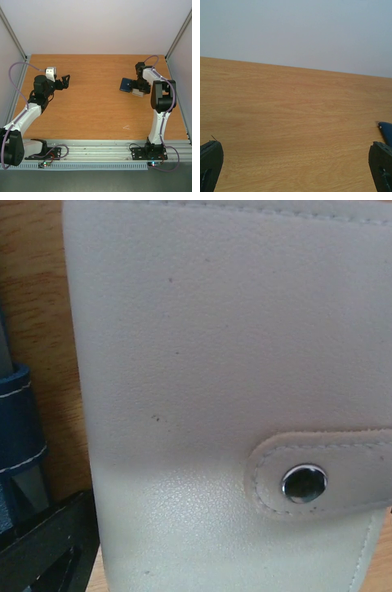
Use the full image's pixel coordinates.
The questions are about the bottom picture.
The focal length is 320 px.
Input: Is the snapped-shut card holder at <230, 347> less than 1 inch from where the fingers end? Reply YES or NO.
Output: NO
